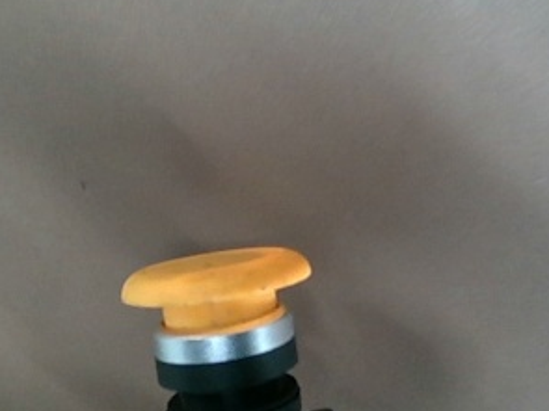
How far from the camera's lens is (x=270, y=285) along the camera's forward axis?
15.3cm

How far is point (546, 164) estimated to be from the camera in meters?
0.171

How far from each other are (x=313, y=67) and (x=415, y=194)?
40mm

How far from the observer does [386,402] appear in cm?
19.2

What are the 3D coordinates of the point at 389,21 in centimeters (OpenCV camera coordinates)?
(2.7, -4.3, 16.7)

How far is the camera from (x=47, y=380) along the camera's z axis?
20.3 cm

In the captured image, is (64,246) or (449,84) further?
(64,246)

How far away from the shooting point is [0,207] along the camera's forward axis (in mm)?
191

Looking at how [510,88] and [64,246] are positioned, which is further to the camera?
[64,246]

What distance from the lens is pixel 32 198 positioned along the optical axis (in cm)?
18.9

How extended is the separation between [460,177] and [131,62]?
0.279 feet

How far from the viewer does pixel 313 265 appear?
0.185m

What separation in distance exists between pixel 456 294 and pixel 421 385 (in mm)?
27

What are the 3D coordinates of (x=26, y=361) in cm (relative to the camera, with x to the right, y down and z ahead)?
(-6.9, 4.4, 20.2)

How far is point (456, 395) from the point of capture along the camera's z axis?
189mm

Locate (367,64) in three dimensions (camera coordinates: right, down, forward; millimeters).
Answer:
(22, -33, 170)

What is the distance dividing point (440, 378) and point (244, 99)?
89 mm

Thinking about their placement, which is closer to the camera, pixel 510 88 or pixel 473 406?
pixel 510 88

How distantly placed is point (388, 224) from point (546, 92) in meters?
0.049

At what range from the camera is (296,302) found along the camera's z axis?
0.617 ft
